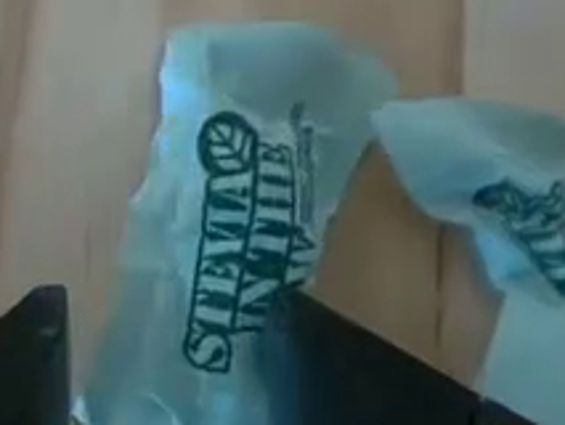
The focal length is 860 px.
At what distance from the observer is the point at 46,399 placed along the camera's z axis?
0.078 metres

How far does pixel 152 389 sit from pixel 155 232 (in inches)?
0.79

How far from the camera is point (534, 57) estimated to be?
5.16 inches

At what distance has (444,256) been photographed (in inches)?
5.02

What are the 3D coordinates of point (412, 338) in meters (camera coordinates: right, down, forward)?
(0.017, 0.017, 0.126)

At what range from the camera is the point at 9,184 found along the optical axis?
11.2 cm

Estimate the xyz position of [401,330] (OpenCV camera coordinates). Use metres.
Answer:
(0.016, 0.016, 0.126)

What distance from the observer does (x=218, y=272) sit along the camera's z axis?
4.34 inches

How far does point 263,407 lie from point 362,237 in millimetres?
28

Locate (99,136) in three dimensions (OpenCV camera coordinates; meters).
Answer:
(-0.025, -0.010, 0.116)

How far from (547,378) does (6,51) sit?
0.085m

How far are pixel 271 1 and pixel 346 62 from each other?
14 millimetres

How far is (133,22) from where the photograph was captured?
4.60 inches

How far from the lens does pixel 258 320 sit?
111mm

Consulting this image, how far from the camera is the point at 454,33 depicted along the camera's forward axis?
128 mm

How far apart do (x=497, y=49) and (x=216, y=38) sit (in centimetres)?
4.2

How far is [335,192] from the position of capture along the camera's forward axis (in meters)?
0.118
